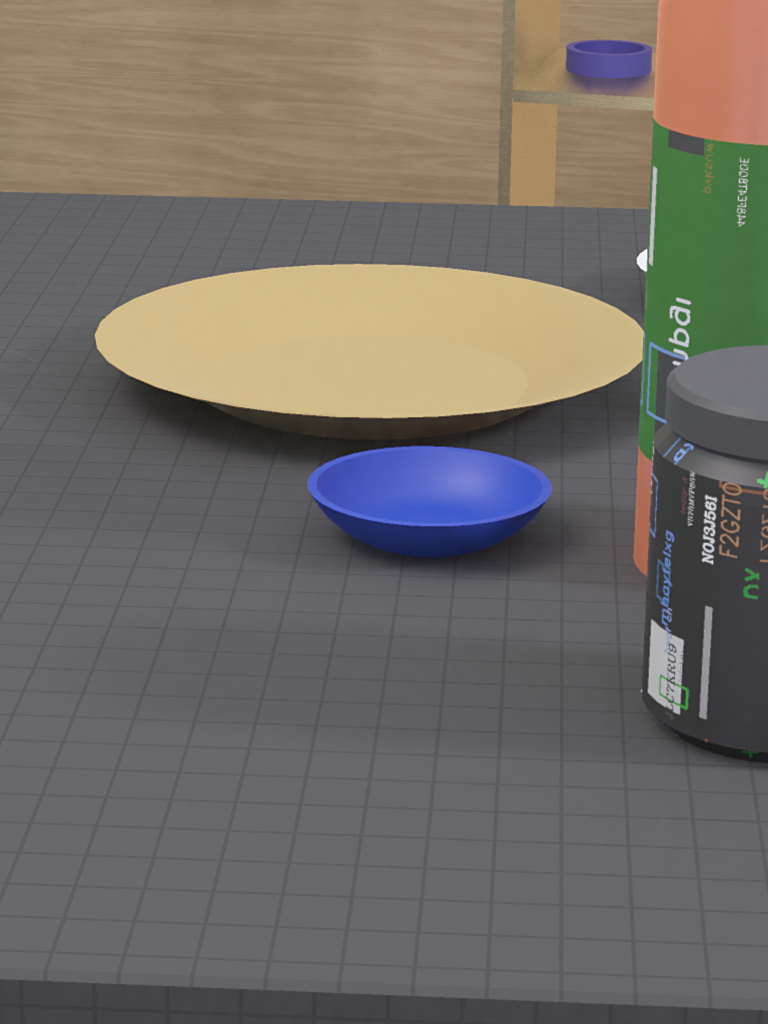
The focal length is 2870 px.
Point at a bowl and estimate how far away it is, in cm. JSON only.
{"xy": [429, 498], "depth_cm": 100.4}
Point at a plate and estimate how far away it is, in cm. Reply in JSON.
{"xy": [371, 347], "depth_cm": 118.5}
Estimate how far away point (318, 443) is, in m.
1.077
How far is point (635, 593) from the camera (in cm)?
93.4
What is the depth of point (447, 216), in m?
1.418
